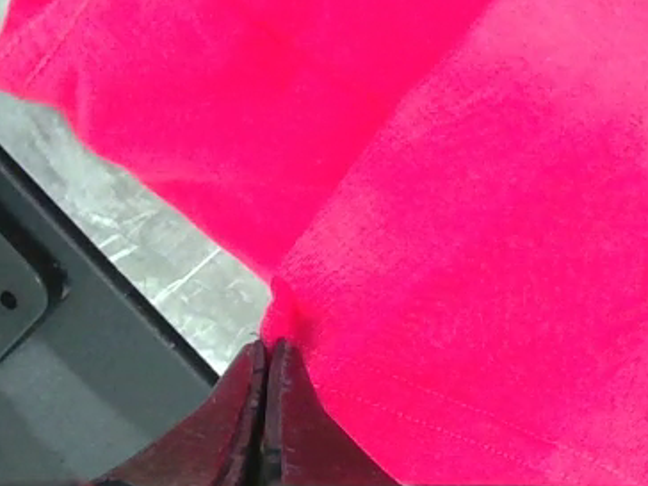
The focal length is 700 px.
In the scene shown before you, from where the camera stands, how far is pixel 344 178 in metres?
0.152

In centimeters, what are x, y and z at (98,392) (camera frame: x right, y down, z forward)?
(-7.2, 4.8, 22.0)

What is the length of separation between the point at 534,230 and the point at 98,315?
0.428ft

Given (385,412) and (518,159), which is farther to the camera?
(385,412)

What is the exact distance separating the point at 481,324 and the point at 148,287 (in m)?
0.099

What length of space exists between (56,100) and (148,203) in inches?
1.68

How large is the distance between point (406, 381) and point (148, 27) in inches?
3.94

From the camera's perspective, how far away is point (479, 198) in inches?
6.01

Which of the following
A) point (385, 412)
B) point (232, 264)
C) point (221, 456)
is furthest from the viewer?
point (232, 264)

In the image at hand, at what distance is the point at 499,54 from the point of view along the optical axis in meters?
0.146

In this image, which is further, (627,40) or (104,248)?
(104,248)

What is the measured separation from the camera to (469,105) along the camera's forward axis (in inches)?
5.83

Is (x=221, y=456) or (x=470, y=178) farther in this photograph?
(x=470, y=178)

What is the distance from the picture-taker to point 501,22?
5.71 inches

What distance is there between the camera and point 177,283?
203 millimetres

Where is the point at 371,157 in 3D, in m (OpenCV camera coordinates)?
(0.010, -0.018, 0.151)

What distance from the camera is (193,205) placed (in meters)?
0.177

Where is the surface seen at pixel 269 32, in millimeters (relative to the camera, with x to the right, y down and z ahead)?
(-12, -46, 157)

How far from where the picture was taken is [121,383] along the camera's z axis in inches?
8.54

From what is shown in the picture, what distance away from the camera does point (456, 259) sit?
156 millimetres

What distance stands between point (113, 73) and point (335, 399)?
3.59 inches

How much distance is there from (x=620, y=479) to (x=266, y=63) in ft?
0.432

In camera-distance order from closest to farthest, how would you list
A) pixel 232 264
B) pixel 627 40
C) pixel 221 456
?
pixel 221 456 < pixel 627 40 < pixel 232 264
